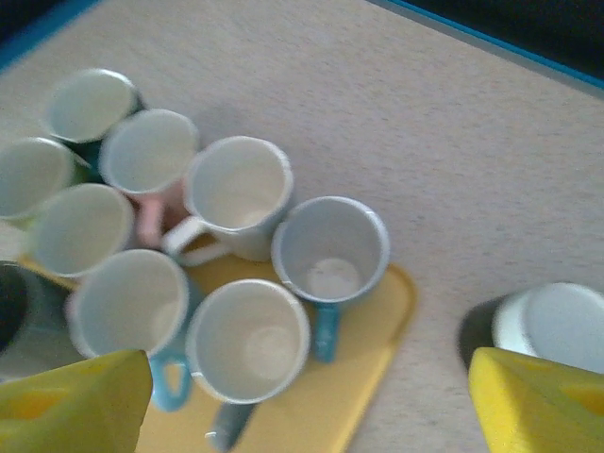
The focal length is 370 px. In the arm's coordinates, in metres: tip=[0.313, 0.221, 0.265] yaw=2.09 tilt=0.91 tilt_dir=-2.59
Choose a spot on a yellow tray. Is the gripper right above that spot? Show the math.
Yellow tray: at (315, 415)
Spot straight below the gripper: (321, 395)
Error right in the image ~ -0.006 m
Error up in the image ~ -0.016 m
Image right, in the arm's axes = (cos(yaw), sin(yaw)) = (cos(2.09), sin(2.09)) = (-0.496, 0.868)
Image up, in the arm's axes = (-sin(yaw), cos(yaw)) = (-0.868, -0.496)
Move = error right * image right + error up * image up = -0.006 * (-0.496, 0.868) + (-0.016) * (-0.868, -0.496) = (0.017, 0.003) m
Target = tip + move = (0.313, 0.221) + (0.017, 0.003) = (0.330, 0.224) m
Distance to move = sqrt(0.017**2 + 0.003**2) = 0.017 m
Lined up (within 0.02 m)? 0.017 < 0.02, so yes
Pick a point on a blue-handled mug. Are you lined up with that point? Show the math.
Blue-handled mug: at (137, 302)
Spot straight below the gripper: (321, 395)
Error right in the image ~ -0.156 m
Error up in the image ~ 0.074 m
Image right, in the arm's axes = (cos(yaw), sin(yaw)) = (cos(2.09), sin(2.09)) = (-0.496, 0.868)
Image up, in the arm's axes = (-sin(yaw), cos(yaw)) = (-0.868, -0.496)
Move = error right * image right + error up * image up = -0.156 * (-0.496, 0.868) + 0.074 * (-0.868, -0.496) = (0.013, -0.172) m
Target = tip + move = (0.313, 0.221) + (0.013, -0.172) = (0.326, 0.049) m
Distance to move = sqrt(0.013**2 + (-0.172)**2) = 0.172 m
Lined up (within 0.02 m)? 0.172 >= 0.02, so no
